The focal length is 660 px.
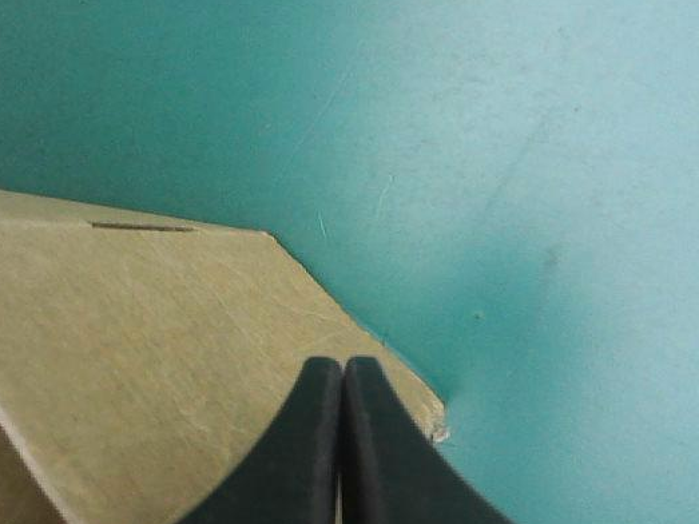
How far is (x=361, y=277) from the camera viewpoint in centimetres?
28.1

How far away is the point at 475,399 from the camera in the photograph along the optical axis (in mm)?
272

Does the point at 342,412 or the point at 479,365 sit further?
the point at 479,365

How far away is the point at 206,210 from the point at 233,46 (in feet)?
0.245

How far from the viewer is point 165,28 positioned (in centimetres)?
29.9

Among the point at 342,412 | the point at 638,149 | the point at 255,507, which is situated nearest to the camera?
the point at 255,507

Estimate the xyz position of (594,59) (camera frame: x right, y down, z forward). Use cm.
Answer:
(9.5, -7.9, 25.7)

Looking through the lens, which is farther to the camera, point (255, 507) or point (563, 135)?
point (563, 135)

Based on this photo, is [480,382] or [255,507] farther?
[480,382]

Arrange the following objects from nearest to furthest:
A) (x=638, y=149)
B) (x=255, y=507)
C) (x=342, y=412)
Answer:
(x=255, y=507) → (x=342, y=412) → (x=638, y=149)

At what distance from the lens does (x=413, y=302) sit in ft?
0.905

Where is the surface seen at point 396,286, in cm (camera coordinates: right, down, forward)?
(2.0, 1.0, 27.7)

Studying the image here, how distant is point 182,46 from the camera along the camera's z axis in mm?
297

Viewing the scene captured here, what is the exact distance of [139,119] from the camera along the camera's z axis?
0.303 meters

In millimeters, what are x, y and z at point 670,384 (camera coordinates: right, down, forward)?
(120, 46, 255)

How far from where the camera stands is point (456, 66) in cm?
26.9

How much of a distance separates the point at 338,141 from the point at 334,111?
0.042 feet

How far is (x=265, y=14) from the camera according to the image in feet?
0.943

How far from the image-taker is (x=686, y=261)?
0.252 meters

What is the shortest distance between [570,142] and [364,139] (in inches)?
3.24

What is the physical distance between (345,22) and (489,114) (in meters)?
0.074

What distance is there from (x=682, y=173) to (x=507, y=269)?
0.073 meters

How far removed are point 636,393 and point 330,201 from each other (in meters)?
0.142
